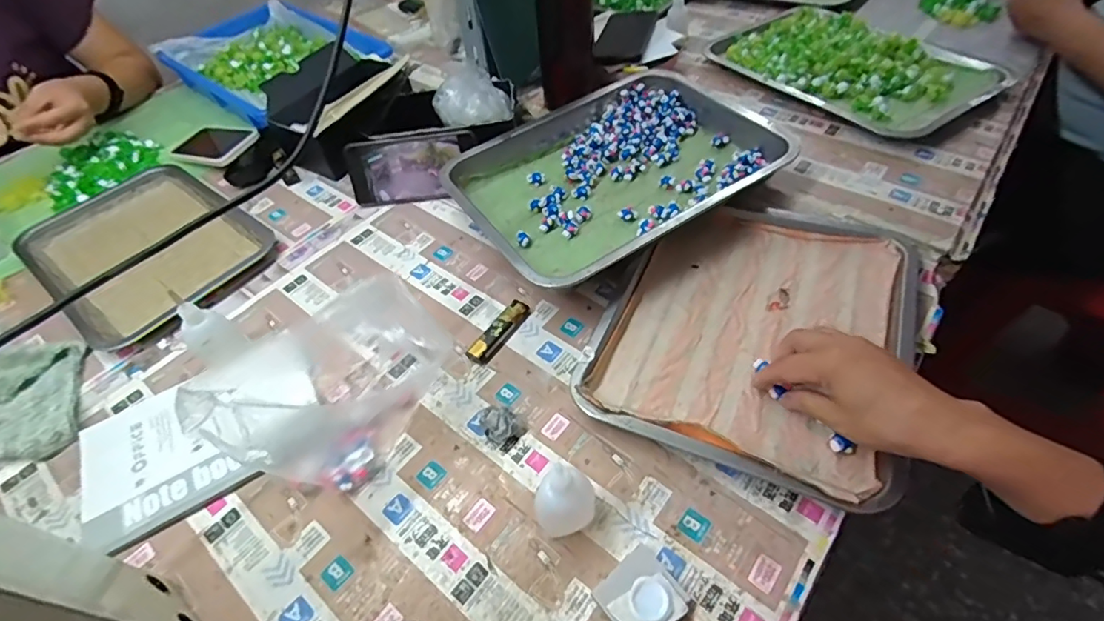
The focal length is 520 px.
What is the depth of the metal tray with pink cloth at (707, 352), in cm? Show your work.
Endpoints: (584, 361), (908, 361)
Actual size: about 30.6 cm
Size in pixels = 908 - 584 = 324 px
Distance = focal length * actual size / size in pixels = 520 * 30.6 / 324 = 49.1 cm
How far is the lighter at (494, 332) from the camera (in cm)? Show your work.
Endpoints: (525, 303), (472, 360)
Actual size: about 7.8 cm
Size in pixels = sqrt((525 - 472)^2 + (360 - 303)^2) = 78 px
Distance = focal length * actual size / size in pixels = 520 * 7.8 / 78 = 52.0 cm
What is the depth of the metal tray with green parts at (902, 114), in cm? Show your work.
Endpoints: (706, 49), (1015, 81)
Actual size: about 42.2 cm
Size in pixels = sqrt((1015 - 706)^2 + (81 - 49)^2) = 311 px
Distance = focal length * actual size / size in pixels = 520 * 42.2 / 311 = 70.6 cm
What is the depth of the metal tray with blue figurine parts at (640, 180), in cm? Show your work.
Endpoints: (503, 255), (754, 113)
Actual size: about 34.2 cm
Size in pixels = sqrt((754 - 503)^2 + (255 - 113)^2) = 288 px
Distance = focal length * actual size / size in pixels = 520 * 34.2 / 288 = 61.8 cm
